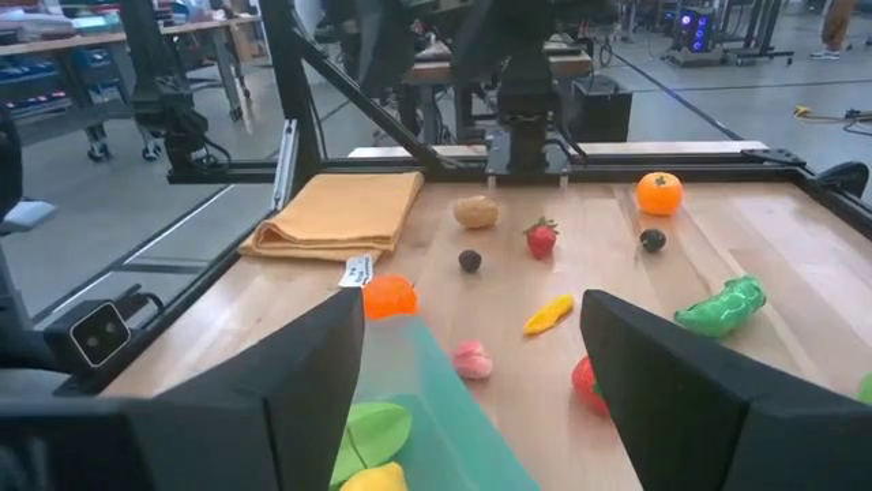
Question: Using screen coordinates where y increases downward, is the dy needed to move a cursor from the green pepper at (718, 314) to the strawberry at (540, 233) positive or negative? Answer in JSON.
Answer: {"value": "negative"}

Question: From the camera's view, the green pepper at (718, 314) is on which side of the strawberry at (540, 233): right or left? Answer in JSON.
Answer: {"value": "right"}

Question: If I nudge the green pepper at (718, 314) away from the strawberry at (540, 233), which way does it travel in the photo, left or right? Answer in JSON.
Answer: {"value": "right"}

Question: Turn the image a quarter turn counterclockwise. Which of the green pepper at (718, 314) or the strawberry at (540, 233) would then be further right? Answer in JSON.
Answer: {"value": "the green pepper"}

